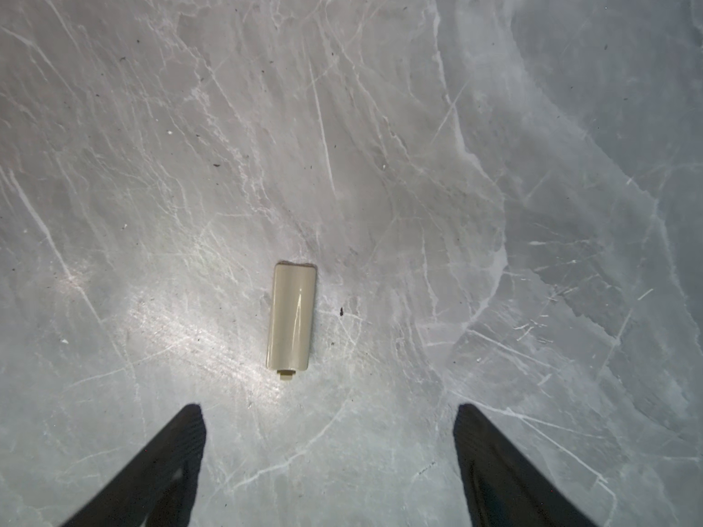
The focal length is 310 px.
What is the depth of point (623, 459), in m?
0.216
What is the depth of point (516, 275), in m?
0.189
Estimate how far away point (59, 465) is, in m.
0.178
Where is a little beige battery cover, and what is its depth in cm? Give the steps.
Position in the image: (291, 319)
Edges: (287, 375), (296, 263)
Span in pixels = sqrt((296 - 287)^2 + (375 - 263)^2) = 112 px
Physical span ≈ 6.1 cm
Depth = focal length * physical span / span in pixels = 310 * 6.1 / 112 = 16.9 cm
